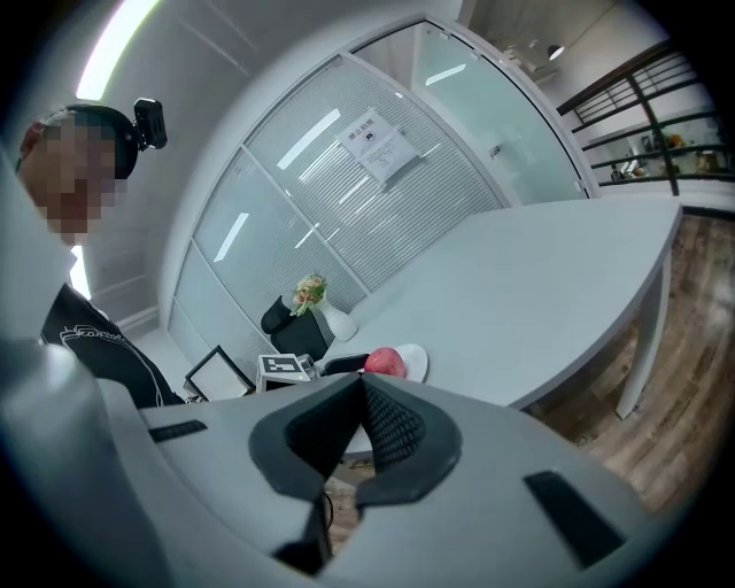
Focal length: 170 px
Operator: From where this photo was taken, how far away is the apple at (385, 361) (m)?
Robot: 0.276m.
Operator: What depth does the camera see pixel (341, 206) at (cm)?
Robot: 108.0cm.
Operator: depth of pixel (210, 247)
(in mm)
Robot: 1348mm.
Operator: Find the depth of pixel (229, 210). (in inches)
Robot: 47.5in.
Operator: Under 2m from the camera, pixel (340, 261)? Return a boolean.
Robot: True
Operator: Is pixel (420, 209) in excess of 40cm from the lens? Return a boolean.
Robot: True
